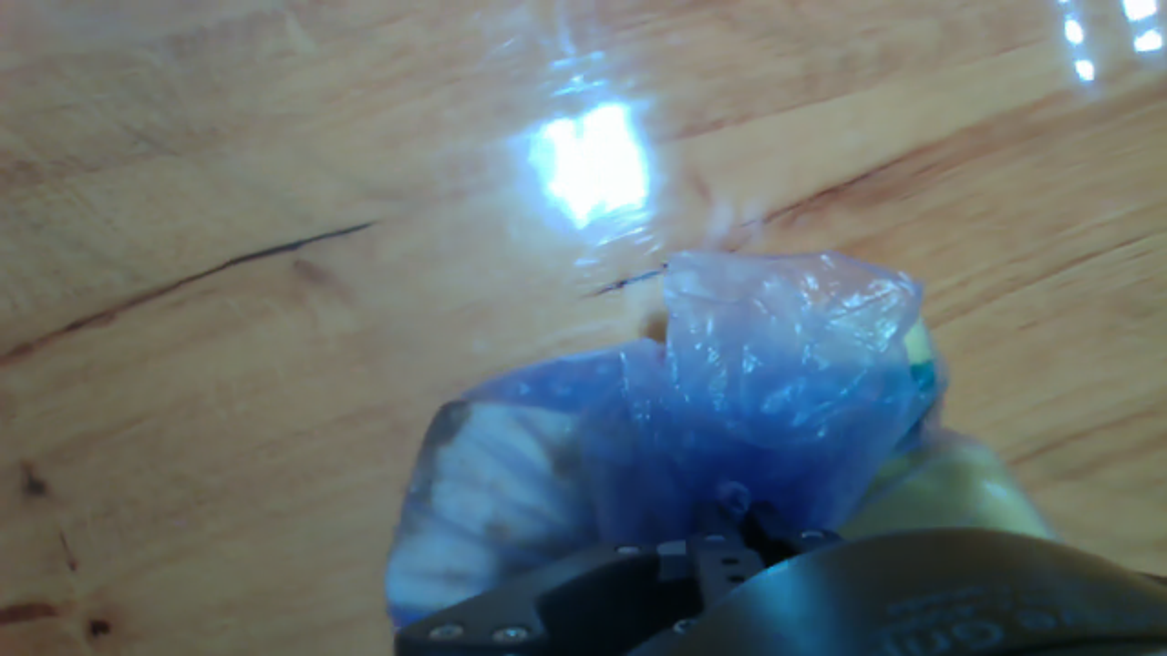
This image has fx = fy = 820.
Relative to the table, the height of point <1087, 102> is 0 millimetres.
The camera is 378 millimetres above the table.
